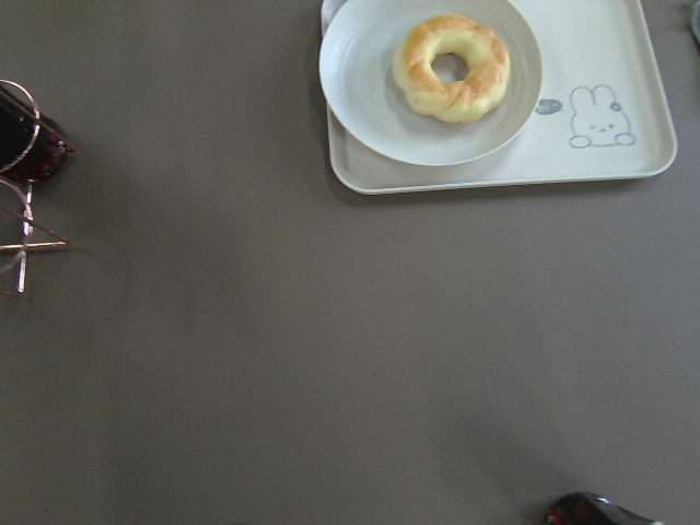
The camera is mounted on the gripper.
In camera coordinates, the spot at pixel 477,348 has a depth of 41.7 centimetres.
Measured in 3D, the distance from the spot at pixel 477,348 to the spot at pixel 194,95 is 34.5 centimetres.
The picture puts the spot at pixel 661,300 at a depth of 42.6 centimetres.
